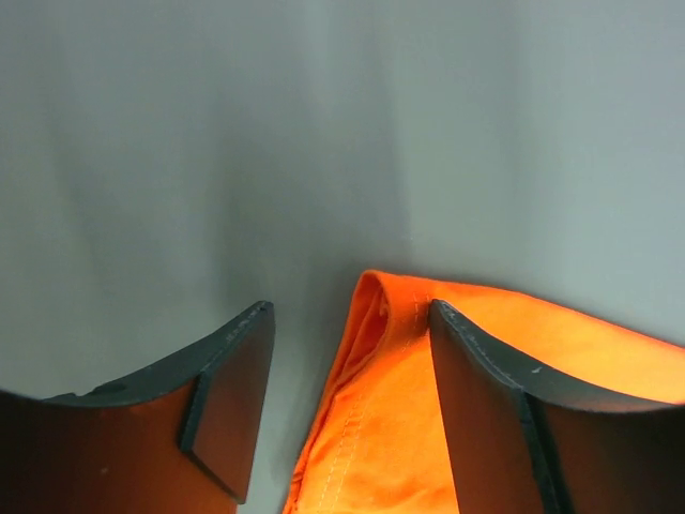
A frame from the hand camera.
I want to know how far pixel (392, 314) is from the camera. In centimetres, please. I'd estimate 14.2 cm.
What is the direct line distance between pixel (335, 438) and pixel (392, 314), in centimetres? I'd say 5.7 cm.
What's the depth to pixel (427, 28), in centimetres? Roughly 14.8 cm.
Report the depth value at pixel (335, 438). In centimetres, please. About 16.0 cm from the camera.
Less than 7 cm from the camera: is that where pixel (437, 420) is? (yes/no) no
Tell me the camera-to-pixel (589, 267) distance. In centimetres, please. Maybe 18.3 cm.
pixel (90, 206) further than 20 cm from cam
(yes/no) no
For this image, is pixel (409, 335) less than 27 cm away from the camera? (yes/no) yes
